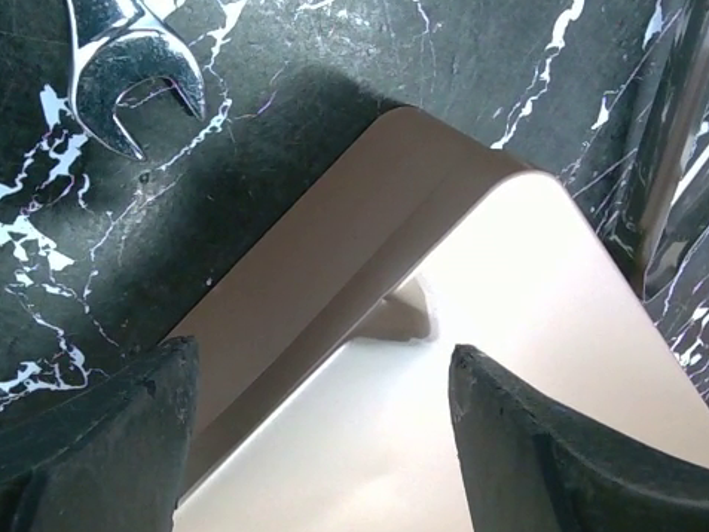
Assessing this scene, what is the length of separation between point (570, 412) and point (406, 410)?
65 mm

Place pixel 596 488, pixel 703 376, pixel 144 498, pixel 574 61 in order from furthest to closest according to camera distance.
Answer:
pixel 703 376 → pixel 574 61 → pixel 144 498 → pixel 596 488

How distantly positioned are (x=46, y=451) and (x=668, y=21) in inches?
9.35

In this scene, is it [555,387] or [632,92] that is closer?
[555,387]

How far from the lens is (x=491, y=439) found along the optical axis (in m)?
0.109

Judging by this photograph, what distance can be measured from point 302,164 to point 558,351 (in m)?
0.091

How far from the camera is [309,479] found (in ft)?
0.522

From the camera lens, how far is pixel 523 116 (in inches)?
8.70

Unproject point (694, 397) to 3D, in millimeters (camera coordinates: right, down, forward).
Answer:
(112, 43, 214)

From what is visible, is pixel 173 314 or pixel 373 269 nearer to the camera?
pixel 373 269

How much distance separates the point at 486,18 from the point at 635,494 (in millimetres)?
167

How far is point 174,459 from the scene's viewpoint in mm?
125

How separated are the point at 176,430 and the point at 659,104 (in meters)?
0.200

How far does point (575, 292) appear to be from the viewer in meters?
0.166

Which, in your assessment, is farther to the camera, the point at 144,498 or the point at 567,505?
the point at 144,498

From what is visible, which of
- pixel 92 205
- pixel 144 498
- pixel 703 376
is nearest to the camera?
pixel 144 498

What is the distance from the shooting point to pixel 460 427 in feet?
0.444

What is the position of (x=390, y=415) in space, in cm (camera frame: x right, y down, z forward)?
(0.9, 3.7, 16.0)

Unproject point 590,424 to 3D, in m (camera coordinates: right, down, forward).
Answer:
(0.035, 0.023, 0.095)

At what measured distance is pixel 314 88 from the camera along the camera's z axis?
184 millimetres

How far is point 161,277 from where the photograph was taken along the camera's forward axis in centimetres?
19.1

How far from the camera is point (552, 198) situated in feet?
0.489

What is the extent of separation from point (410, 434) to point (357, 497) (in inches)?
0.89
